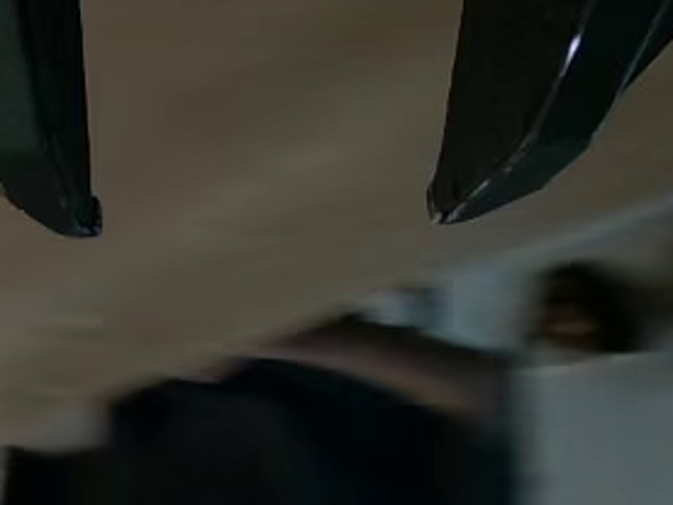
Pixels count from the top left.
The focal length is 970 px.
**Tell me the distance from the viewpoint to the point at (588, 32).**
Around 7.8 centimetres.

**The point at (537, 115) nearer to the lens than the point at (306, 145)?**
Yes.

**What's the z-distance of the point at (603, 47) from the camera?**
Around 7.9 centimetres.

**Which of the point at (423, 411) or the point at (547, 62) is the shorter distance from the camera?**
The point at (547, 62) is closer to the camera.

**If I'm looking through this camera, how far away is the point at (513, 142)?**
Estimated at 9.2 centimetres.

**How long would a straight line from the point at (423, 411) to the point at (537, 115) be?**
Best guess: 87.1 centimetres.

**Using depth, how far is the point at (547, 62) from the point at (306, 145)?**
My estimate is 25.4 centimetres.

